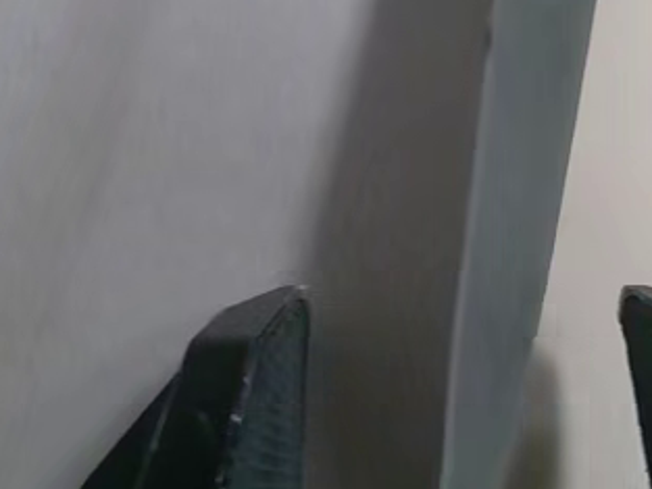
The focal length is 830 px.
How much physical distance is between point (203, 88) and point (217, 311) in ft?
0.111

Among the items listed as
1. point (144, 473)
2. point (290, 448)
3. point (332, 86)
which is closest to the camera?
point (144, 473)

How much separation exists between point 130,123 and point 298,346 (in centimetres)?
4.1

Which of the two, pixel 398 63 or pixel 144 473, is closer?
pixel 144 473

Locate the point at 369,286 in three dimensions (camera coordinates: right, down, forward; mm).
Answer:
(6, 6, 119)

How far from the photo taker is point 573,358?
0.103 metres

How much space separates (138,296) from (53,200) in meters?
0.018

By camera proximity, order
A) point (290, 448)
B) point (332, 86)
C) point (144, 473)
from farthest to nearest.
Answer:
1. point (332, 86)
2. point (290, 448)
3. point (144, 473)

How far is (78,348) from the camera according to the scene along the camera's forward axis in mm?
106

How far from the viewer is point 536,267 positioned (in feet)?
0.340

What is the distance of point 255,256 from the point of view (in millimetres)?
111

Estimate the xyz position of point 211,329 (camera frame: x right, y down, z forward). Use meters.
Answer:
(-0.012, 0.009, 0.091)

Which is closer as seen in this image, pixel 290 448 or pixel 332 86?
pixel 290 448

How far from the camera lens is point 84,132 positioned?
0.116m

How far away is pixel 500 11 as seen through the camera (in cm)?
10.7

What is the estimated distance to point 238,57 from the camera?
0.122m

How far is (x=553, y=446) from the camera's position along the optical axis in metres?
0.100

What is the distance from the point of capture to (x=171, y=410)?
2.89 inches

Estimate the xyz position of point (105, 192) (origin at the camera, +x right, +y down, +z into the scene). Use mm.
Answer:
(-30, -7, 114)

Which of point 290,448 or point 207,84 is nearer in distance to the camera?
point 290,448
